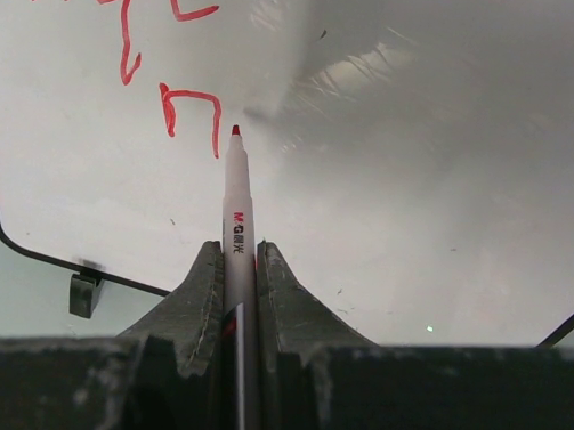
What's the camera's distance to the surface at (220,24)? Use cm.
17.2 cm

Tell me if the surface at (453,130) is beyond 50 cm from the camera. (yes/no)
No

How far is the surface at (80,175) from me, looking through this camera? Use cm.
22.8 cm

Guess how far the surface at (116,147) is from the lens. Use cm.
21.4 cm

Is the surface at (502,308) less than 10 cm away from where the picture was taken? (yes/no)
No

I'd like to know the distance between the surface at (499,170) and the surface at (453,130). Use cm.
2.7 cm

